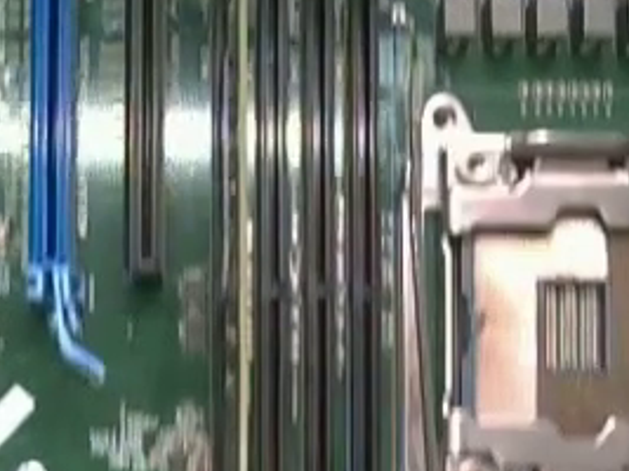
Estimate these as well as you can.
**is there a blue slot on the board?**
Yes, at the upper left.

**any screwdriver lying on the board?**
No, none in view.

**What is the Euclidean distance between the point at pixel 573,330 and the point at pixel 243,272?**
~75 mm

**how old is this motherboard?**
Can't tell its age from a photo.

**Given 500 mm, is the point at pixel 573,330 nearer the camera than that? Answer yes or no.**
yes

